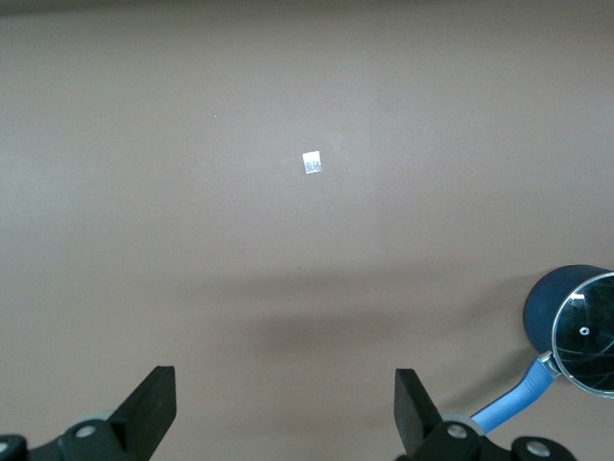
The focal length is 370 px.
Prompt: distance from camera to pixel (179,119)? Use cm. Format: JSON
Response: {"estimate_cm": 55.8}

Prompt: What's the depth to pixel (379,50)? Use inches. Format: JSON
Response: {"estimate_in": 21.2}

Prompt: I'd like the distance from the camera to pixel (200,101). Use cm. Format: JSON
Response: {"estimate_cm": 55.5}

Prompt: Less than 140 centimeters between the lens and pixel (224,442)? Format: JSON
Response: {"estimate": true}

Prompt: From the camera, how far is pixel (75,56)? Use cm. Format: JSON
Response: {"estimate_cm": 55.4}

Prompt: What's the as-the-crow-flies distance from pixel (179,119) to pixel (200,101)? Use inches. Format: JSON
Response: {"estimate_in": 1.6}

